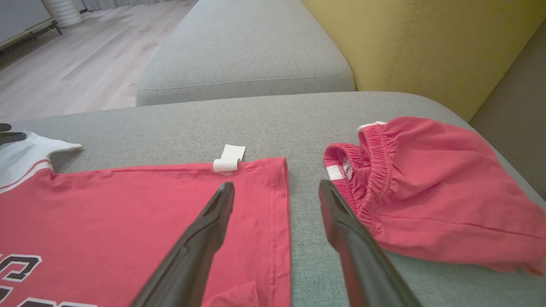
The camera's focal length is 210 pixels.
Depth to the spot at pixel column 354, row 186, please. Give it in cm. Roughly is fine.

21 cm

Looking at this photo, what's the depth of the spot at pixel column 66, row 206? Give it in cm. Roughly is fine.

21 cm

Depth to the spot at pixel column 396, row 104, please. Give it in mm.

338 mm

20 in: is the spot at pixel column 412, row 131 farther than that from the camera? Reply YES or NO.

NO

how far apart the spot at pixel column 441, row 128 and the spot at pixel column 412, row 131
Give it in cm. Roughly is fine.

5 cm

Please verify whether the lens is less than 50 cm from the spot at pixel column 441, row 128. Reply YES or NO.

YES

